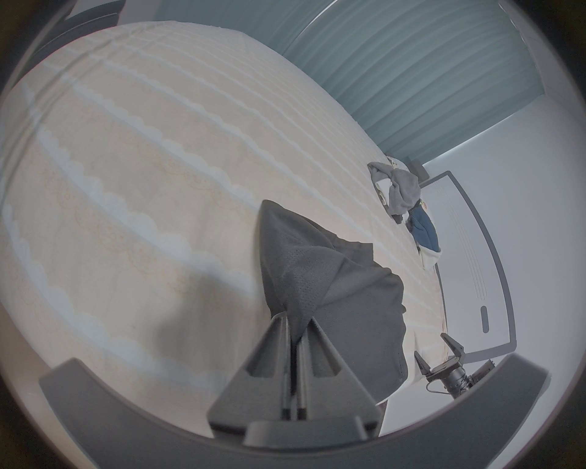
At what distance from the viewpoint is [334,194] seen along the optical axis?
263 mm

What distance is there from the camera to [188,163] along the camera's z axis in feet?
0.407

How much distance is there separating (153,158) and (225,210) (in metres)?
0.083

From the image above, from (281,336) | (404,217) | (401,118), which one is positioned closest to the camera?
(281,336)

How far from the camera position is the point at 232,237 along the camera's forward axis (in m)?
0.129

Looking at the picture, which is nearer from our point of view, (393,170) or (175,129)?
(175,129)

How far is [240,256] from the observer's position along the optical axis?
0.126 m

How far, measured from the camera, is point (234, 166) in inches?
6.15

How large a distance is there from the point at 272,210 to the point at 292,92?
0.461 m

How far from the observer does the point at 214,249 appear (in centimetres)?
11.5

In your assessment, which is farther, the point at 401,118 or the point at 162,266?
the point at 401,118

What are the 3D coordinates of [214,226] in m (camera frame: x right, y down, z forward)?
(-0.063, -0.007, 0.121)

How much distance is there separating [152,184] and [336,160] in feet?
1.120

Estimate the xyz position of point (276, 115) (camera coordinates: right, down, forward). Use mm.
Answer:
(-28, -221, 252)

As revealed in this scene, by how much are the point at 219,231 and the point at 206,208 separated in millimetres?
23

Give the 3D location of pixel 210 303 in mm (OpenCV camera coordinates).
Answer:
(-57, 48, 98)

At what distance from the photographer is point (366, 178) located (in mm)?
431

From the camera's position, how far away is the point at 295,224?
15.2 centimetres

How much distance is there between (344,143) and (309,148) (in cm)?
24.7

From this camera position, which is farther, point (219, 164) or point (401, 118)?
point (401, 118)

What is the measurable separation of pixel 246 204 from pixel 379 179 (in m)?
0.481

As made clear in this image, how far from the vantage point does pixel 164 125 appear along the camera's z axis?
0.381 feet

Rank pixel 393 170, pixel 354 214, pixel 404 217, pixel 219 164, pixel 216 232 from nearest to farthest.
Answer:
pixel 216 232 < pixel 219 164 < pixel 354 214 < pixel 393 170 < pixel 404 217
